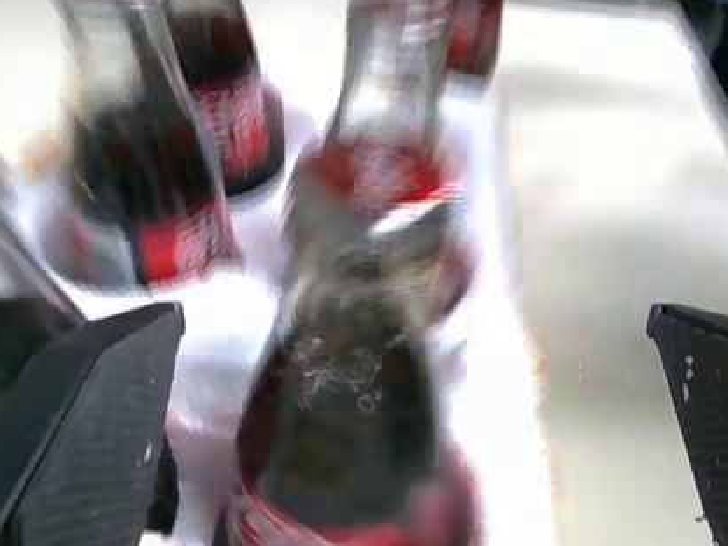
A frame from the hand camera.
* **depth reading for the blurred bottle @ x=344, y=445:** 0.132 meters
* **lens-to-spot at pixel x=723, y=499 distance:** 0.086 meters
* **the blurred bottle @ x=344, y=445 → the spot at pixel x=137, y=90 length:** 0.118 meters
* **the spot at pixel x=137, y=90 depth estimate:** 0.190 meters
* **the spot at pixel x=392, y=225 depth (from camera):** 0.115 meters
* **the spot at pixel x=344, y=329 observed depth:** 0.126 meters
* **the spot at pixel x=218, y=92 depth from viewpoint:** 0.262 meters
* **more distant of the spot at pixel x=148, y=336 / the spot at pixel x=667, y=53:** the spot at pixel x=667, y=53
